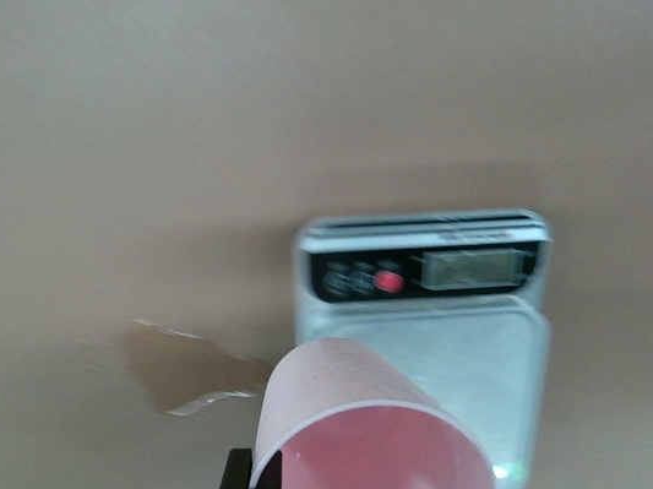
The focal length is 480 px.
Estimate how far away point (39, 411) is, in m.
0.322
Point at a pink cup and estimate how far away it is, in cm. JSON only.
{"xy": [379, 472], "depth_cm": 20.2}
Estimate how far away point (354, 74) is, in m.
0.258
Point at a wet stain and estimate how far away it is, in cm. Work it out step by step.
Location: (183, 374)
Endpoints: (125, 360), (255, 394)
Apparent span = sqrt((255 - 125)^2 + (394 - 360)^2) = 134 px
Physical span ≈ 9.0 cm
Distance = focal length * physical span / apparent span = 480 * 9.0 / 134 = 32.2 cm
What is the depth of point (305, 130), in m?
0.267
